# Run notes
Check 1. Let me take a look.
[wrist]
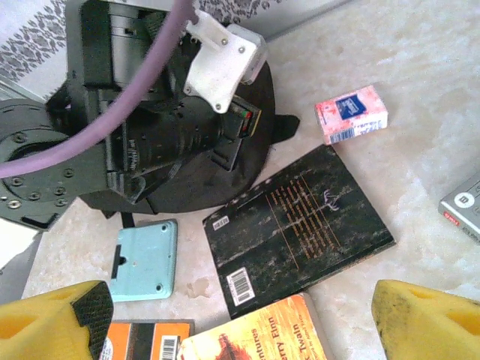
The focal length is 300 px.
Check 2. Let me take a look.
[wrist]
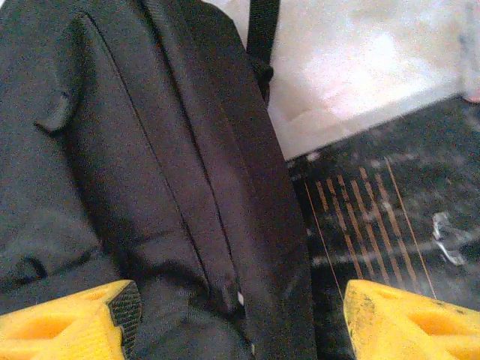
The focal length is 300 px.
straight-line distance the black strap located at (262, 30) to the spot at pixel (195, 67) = 11.3cm
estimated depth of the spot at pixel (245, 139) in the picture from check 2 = 15.4cm
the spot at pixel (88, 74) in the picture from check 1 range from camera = 18.4cm
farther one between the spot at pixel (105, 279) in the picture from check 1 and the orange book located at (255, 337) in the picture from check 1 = The spot at pixel (105, 279) in the picture from check 1
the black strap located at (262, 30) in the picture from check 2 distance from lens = 22.6cm
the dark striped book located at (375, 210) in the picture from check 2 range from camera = 17.9cm
